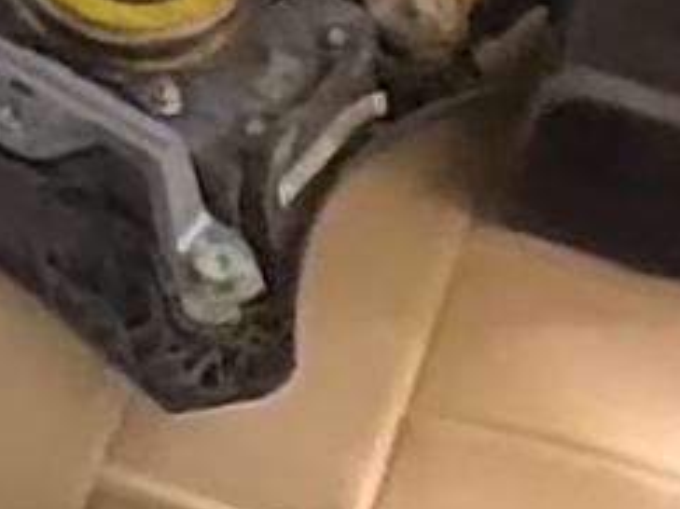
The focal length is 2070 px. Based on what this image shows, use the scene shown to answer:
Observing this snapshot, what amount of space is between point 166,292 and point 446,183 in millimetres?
137

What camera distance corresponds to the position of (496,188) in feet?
2.264

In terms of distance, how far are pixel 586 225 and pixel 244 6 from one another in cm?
13.7

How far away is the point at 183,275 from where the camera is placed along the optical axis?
576 mm

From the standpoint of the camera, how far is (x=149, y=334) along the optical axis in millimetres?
593

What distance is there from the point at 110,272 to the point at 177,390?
0.146ft

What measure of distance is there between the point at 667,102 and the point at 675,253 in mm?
53

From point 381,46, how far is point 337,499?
14.7 cm

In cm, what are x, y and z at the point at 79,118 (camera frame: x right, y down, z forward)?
(-7.2, -3.8, 57.3)

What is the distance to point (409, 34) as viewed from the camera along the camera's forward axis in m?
0.663

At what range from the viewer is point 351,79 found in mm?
623

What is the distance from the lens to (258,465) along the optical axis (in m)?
0.603

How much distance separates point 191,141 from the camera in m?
0.594

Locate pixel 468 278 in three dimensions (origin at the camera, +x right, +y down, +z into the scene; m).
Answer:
(0.041, 0.008, 0.657)

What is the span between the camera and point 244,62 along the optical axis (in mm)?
613

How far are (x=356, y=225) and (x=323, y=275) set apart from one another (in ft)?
0.092

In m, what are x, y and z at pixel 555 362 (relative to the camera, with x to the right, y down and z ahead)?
(0.066, 0.033, 0.637)

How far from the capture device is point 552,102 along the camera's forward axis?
25.66 inches
